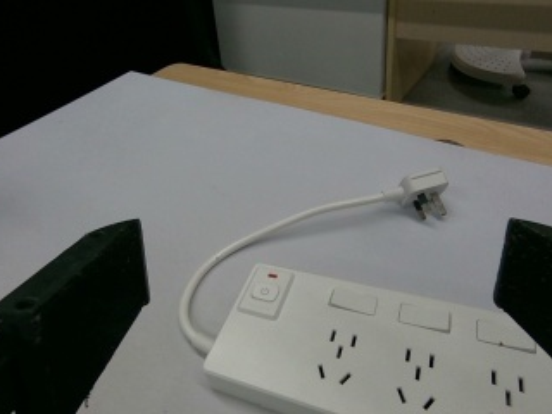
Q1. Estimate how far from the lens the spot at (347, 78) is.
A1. 158.1 cm

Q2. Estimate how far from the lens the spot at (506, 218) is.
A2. 30.4 cm

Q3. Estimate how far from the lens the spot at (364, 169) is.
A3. 37.5 cm

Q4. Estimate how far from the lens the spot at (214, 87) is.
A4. 62.3 cm

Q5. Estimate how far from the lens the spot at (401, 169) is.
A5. 36.7 cm

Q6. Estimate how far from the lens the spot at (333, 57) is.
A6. 155.4 cm

